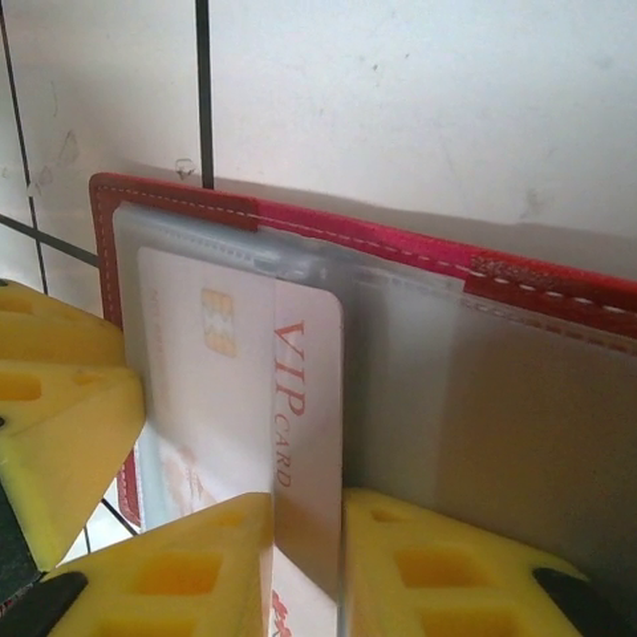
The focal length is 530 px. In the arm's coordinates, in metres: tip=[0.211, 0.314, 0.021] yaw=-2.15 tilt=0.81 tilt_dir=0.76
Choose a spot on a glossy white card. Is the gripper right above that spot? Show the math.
Glossy white card: at (255, 398)
Going straight down, the gripper lands at: (305, 517)
Error right in the image ≈ -0.010 m
Error up in the image ≈ 0.021 m
Image right, in the arm's axes = (cos(yaw), sin(yaw)) = (cos(-2.15), sin(-2.15)) = (-0.547, -0.837)
Image up, in the arm's axes = (-sin(yaw), cos(yaw)) = (0.837, -0.547)
Move = error right * image right + error up * image up = -0.010 * (-0.547, -0.837) + 0.021 * (0.837, -0.547) = (0.023, -0.003) m
Target = tip + move = (0.211, 0.314) + (0.023, -0.003) = (0.234, 0.311) m
Length of the move = sqrt(0.023^2 + (-0.003)^2) = 0.023 m
Lined up (within 0.02 m)? 0.023 >= 0.02, so no
